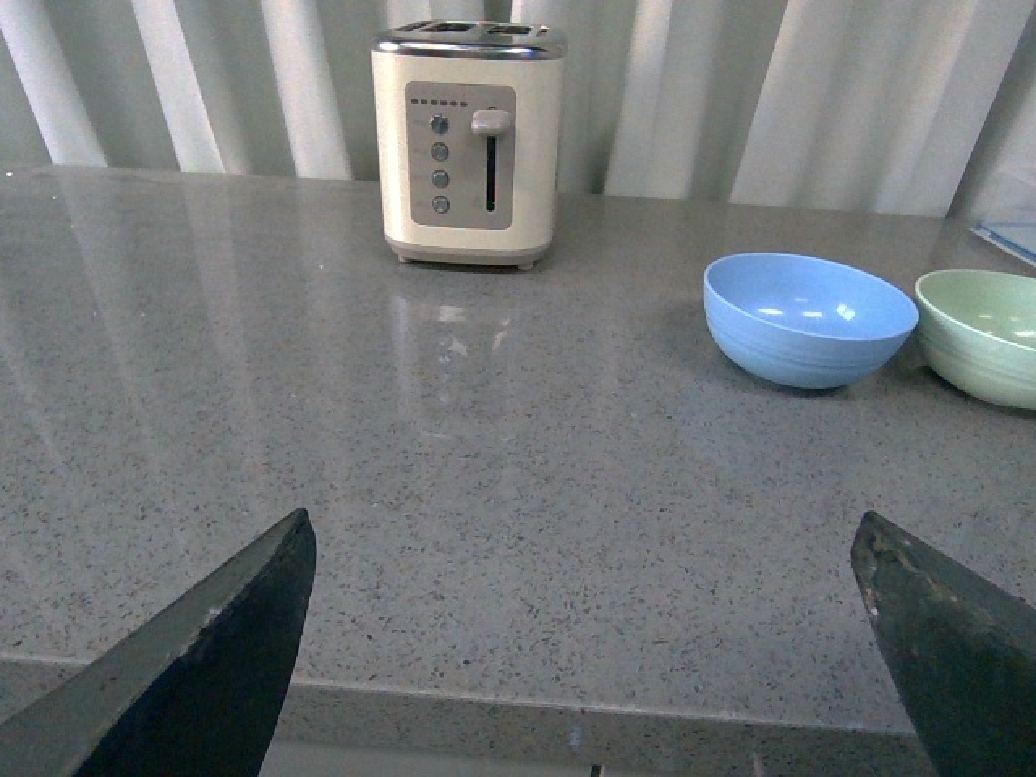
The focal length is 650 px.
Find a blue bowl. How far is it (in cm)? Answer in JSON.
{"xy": [811, 316], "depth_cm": 46.9}
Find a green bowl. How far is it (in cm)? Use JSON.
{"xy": [997, 365], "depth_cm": 38.0}
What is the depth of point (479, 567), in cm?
28.3
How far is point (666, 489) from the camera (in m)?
0.331
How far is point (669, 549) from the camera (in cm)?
29.6
